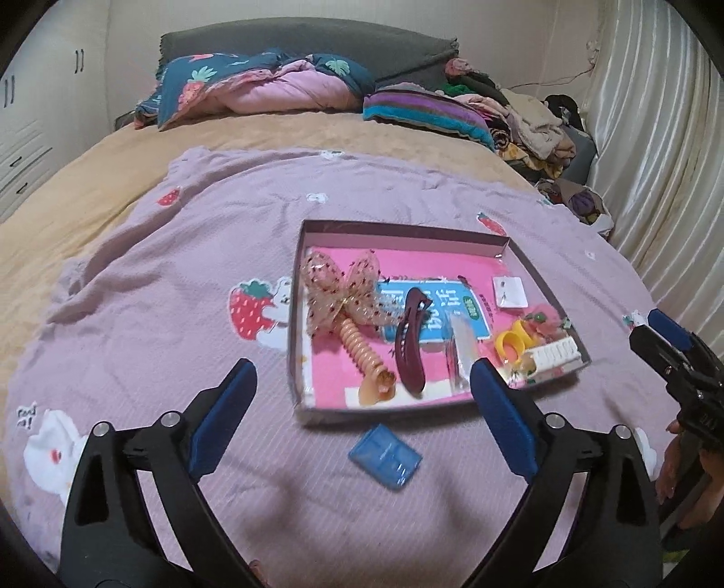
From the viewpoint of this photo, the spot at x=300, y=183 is 0.443 m away.
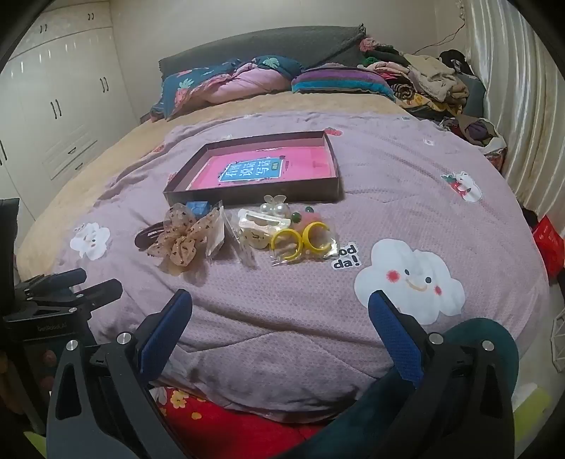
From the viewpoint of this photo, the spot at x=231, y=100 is 1.219 m away.
